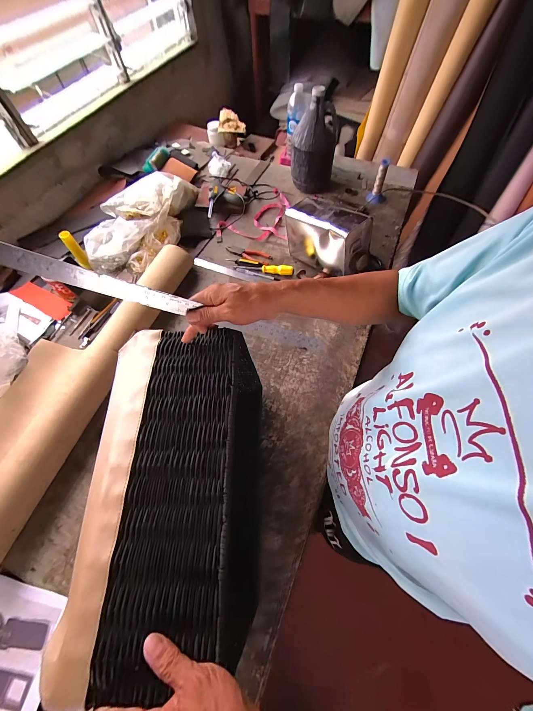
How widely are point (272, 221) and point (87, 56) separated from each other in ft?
4.16

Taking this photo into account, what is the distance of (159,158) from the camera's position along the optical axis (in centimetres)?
114.0

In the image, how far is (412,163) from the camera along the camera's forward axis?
1477 millimetres

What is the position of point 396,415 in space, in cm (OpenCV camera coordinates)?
(14.7, 6.7, 29.9)

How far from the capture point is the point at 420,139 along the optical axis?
140.1cm

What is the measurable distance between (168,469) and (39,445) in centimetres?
46.3

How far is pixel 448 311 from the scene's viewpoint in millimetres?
289

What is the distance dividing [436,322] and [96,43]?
1.86m

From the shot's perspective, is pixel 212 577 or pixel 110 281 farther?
pixel 110 281

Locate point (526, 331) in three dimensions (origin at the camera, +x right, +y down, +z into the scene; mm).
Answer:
(198, -18, 202)

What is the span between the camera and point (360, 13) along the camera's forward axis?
163.4cm

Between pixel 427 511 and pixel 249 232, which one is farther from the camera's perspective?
pixel 249 232

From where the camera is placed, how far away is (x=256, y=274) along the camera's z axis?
88.6 centimetres

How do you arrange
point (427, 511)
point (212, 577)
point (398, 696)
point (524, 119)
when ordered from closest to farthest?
point (427, 511) → point (212, 577) → point (398, 696) → point (524, 119)

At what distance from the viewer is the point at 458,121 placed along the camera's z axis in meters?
1.39

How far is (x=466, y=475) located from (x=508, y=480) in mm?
30

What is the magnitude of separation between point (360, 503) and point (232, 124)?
157.5 centimetres

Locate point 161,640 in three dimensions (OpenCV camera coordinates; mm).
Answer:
(-98, 267, 250)

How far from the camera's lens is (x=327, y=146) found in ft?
3.25

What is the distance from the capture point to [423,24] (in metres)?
1.29

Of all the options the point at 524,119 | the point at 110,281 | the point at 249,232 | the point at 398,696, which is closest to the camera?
the point at 110,281

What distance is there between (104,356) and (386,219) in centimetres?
108.3

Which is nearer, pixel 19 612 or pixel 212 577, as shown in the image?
pixel 212 577
